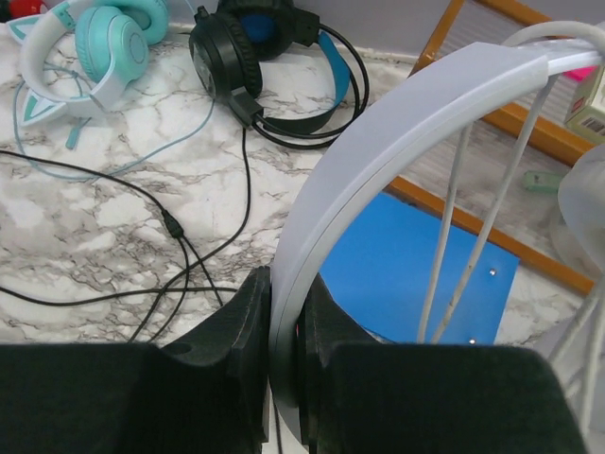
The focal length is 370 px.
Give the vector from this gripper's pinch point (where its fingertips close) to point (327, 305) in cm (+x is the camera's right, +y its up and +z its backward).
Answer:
(1.3, -0.2, 4.7)

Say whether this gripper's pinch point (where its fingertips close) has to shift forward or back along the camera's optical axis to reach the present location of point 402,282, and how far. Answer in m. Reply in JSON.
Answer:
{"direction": "forward", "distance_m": 0.280}

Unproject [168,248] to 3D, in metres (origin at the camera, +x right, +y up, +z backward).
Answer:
(-0.154, -0.019, -0.416)

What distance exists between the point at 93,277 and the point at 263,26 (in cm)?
36.2

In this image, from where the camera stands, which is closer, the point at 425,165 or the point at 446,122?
the point at 446,122

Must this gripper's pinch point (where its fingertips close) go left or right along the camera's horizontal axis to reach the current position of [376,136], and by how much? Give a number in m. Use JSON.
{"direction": "right", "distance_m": 0.023}

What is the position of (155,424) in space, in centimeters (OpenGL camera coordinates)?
(-1.7, -2.1, -4.1)

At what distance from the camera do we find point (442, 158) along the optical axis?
501 mm

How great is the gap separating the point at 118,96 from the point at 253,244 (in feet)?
0.776

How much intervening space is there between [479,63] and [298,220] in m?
0.056

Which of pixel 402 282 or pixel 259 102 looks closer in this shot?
pixel 402 282

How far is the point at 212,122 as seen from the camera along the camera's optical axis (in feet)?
1.553

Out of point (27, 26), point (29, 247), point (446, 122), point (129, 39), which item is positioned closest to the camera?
point (446, 122)

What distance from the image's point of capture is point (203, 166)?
17.81 inches

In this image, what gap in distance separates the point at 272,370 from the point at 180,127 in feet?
1.385

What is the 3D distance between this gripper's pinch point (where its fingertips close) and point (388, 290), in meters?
0.298

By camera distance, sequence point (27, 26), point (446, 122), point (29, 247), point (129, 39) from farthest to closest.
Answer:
point (27, 26), point (129, 39), point (29, 247), point (446, 122)

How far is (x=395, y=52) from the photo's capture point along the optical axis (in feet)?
1.817

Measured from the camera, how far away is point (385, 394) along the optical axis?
32mm

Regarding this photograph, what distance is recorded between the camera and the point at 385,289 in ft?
1.395

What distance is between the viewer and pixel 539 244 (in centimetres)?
47.9

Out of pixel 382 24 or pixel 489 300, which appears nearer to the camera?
pixel 489 300

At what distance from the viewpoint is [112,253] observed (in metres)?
0.406

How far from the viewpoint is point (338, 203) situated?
0.271ft

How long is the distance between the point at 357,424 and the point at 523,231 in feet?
1.748

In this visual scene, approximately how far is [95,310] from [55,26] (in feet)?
1.194

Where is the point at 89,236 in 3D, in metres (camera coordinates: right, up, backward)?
(-0.240, -0.006, -0.408)
